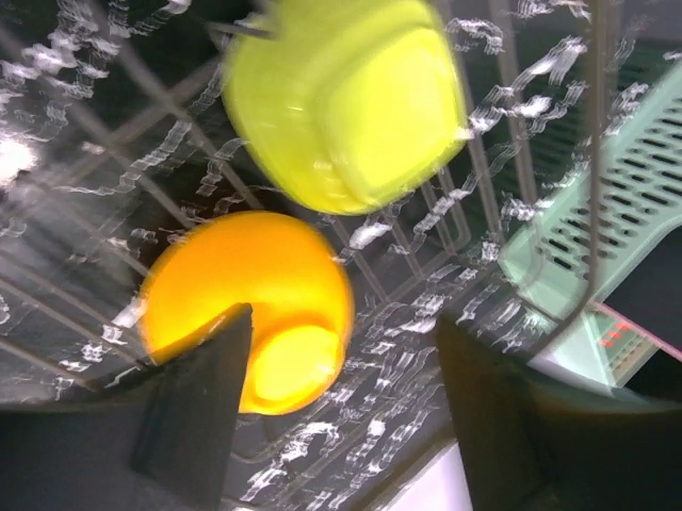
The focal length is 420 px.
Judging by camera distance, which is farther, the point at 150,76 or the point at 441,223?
the point at 441,223

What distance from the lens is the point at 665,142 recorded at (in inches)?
13.88

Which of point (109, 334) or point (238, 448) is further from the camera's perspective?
point (238, 448)

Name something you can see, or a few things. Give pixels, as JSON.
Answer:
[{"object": "rack wires", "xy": [458, 213]}]

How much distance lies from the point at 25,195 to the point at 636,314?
44.6 cm

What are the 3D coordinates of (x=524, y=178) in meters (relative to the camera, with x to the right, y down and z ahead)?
(0.151, -0.069, 0.348)

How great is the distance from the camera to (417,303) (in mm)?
360

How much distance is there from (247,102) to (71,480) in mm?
142

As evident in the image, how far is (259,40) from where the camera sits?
159 millimetres

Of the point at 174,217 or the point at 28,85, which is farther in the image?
the point at 174,217

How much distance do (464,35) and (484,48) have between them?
0.020 m

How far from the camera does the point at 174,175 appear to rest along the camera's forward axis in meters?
0.205

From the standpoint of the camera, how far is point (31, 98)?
0.163 m

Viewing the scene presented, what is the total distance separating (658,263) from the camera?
367 mm

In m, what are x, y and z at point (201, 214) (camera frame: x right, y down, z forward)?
(-0.076, -0.024, 0.222)

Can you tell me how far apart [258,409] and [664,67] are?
443 millimetres

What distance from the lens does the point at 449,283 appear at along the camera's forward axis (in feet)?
1.209

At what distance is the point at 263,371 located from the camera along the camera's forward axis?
0.181 metres
